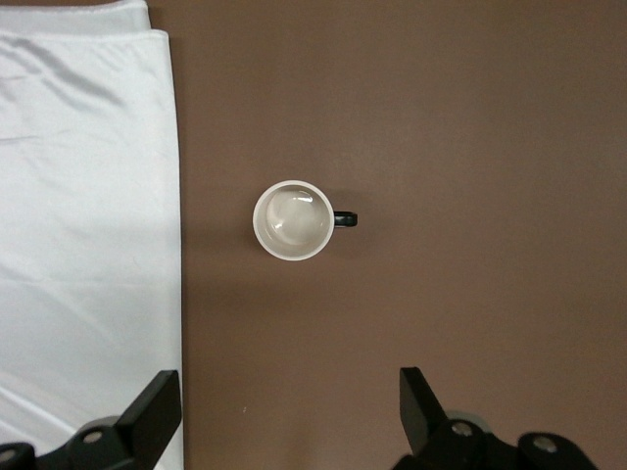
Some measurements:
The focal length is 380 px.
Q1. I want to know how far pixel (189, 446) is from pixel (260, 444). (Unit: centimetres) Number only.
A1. 10.8

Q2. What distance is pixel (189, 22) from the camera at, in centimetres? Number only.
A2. 49.3

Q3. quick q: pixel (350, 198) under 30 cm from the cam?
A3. No

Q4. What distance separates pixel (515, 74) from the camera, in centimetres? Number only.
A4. 50.0

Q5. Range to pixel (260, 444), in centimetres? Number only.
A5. 57.3

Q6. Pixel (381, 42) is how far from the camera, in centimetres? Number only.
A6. 49.5

